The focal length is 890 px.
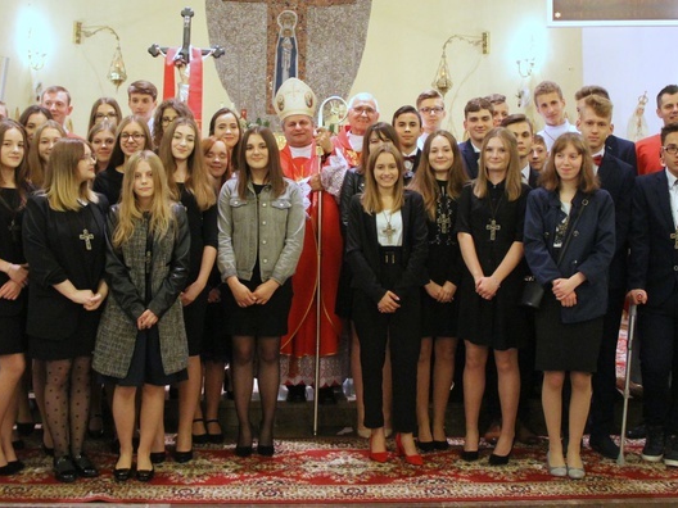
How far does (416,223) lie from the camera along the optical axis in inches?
159

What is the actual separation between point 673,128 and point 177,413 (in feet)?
9.16

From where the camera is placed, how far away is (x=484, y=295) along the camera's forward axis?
3.93m

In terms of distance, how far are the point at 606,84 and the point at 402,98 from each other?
8.14 ft

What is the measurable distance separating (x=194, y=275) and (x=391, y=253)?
2.91 feet

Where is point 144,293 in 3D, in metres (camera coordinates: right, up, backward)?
(-0.81, -0.16, -3.71)

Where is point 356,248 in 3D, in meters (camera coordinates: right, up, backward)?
(0.08, 0.03, -4.02)

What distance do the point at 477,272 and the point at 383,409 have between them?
0.84 m

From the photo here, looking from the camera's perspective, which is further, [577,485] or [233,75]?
[233,75]

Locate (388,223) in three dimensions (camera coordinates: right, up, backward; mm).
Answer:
(226, 138, -4038)

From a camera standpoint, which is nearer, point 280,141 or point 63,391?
point 63,391

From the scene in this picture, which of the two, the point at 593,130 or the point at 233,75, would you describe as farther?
the point at 233,75

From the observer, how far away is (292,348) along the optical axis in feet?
15.2

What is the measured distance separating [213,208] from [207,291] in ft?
1.25

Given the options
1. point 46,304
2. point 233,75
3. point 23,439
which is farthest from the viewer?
point 233,75

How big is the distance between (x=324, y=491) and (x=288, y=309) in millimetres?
901

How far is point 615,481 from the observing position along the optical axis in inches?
149

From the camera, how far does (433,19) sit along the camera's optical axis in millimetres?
11195

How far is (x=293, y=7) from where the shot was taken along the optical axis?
1106 centimetres

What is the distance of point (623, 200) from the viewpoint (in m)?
4.21

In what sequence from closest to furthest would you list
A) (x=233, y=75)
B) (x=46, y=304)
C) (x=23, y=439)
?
(x=46, y=304), (x=23, y=439), (x=233, y=75)

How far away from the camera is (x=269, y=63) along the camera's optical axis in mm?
10952

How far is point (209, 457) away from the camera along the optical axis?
4.11 meters
